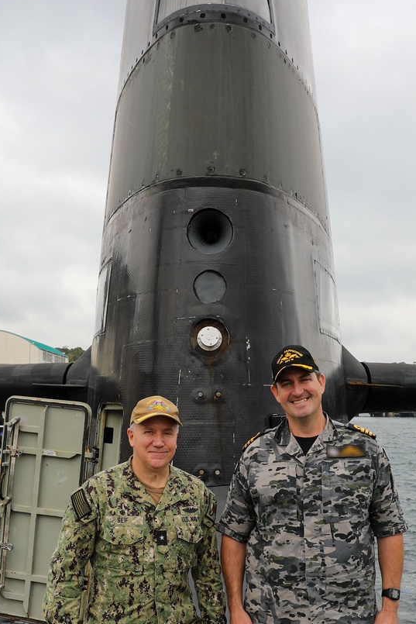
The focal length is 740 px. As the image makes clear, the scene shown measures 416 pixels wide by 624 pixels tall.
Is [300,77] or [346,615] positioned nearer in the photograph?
[346,615]

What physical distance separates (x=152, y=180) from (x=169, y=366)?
4.77 feet

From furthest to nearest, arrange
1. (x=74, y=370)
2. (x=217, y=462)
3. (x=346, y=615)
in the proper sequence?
(x=74, y=370)
(x=217, y=462)
(x=346, y=615)

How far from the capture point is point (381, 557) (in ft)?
10.4

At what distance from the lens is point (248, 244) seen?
5.12m

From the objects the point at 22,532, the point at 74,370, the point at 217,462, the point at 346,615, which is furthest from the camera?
the point at 74,370

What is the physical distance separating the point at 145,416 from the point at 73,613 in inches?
34.0

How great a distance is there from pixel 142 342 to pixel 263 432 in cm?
188

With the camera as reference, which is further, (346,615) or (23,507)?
(23,507)

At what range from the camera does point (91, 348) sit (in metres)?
5.98

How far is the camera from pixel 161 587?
9.95ft

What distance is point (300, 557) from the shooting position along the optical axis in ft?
10.00

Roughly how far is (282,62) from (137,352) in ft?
9.07

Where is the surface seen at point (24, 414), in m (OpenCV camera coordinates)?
(-1.39, 0.78, 5.58)

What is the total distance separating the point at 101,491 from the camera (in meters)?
3.09

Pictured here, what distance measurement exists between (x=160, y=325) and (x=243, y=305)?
0.57 m

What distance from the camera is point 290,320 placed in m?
5.14

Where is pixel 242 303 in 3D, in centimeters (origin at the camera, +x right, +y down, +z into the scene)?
(23, -5, 495)

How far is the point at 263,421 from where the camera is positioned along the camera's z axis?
4796 millimetres

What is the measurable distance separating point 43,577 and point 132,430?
2850 mm

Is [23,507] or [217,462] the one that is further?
[23,507]

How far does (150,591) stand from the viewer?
3031 millimetres

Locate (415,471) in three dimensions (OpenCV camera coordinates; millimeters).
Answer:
(11623, 8937, 40656)
